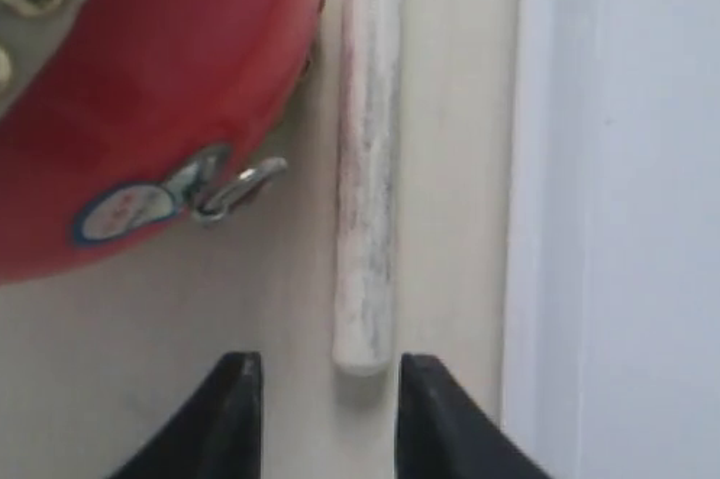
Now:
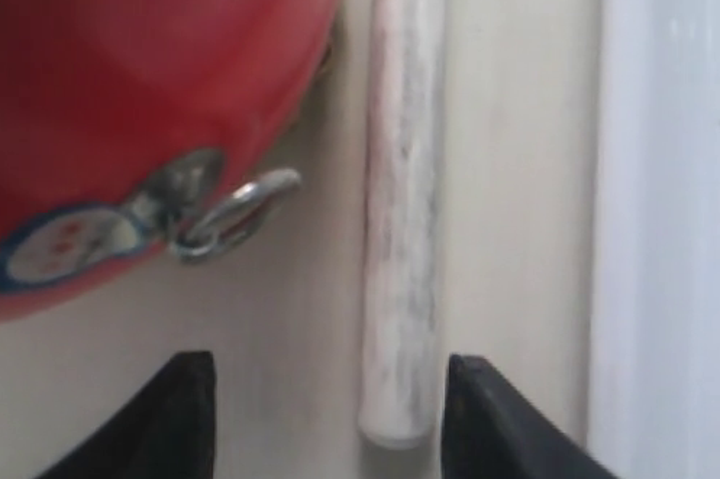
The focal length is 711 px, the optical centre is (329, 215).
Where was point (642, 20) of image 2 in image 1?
[547, 44]
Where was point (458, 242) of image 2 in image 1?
[409, 215]
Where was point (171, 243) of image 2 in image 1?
[194, 212]
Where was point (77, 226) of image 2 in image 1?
[130, 197]
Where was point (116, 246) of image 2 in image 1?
[155, 213]
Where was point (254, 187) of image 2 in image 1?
[253, 171]
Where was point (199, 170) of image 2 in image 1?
[213, 158]
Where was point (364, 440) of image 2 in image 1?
[336, 369]
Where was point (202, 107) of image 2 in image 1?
[216, 115]
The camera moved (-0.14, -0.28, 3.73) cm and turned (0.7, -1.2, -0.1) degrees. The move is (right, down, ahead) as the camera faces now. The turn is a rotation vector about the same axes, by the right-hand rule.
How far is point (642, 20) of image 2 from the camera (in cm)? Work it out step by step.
Match in image 1: (547, 44)
Lens distortion: small
With the camera's turn undone = (547, 44) rotated by (-0.7, 1.2, 0.1) degrees = (563, 52)
Shift in x = 563 − 642 = -79 px
Pixels from centre = 563 − 329 = 234 px
Depth = (focal length × move right − pixels from centre × move ahead) ÷ shift = (711 × (-0.14) − 234 × 3.73) ÷ (-79) = (-99.54 − 872.82) ÷ (-79) = -972.36 ÷ (-79) = 12.3 cm
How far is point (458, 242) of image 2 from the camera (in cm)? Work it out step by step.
Match in image 1: (409, 215)
Lens distortion: small
With the camera's turn undone = (409, 215) rotated by (-0.7, 1.2, 0.1) degrees = (424, 224)
Shift in x = 424 − 458 = -34 px
Pixels from centre = 424 − 329 = 95 px
Depth = (focal length × move right − pixels from centre × move ahead) ÷ shift = (711 × (-0.14) − 95 × 3.73) ÷ (-34) = (-99.54 − 354.35) ÷ (-34) = -453.89 ÷ (-34) = 13.3 cm
